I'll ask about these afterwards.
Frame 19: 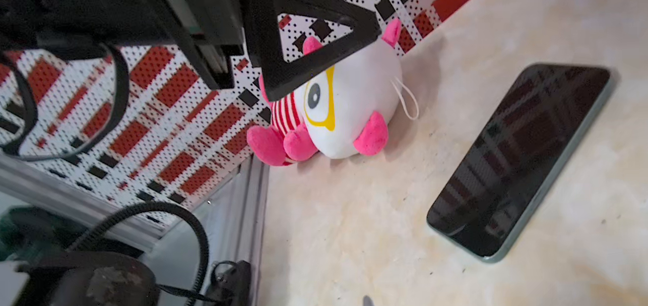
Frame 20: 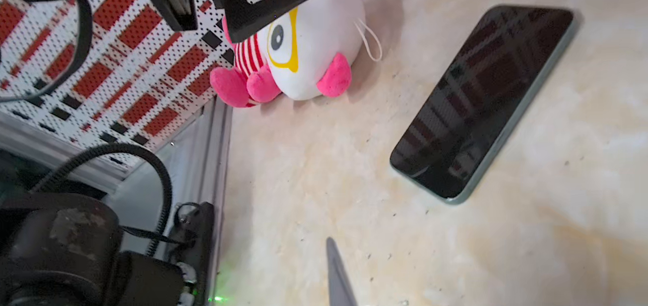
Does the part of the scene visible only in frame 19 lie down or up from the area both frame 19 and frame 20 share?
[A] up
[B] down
A
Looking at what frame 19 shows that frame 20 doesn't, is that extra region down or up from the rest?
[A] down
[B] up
B
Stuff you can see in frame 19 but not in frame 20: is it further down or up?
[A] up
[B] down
A
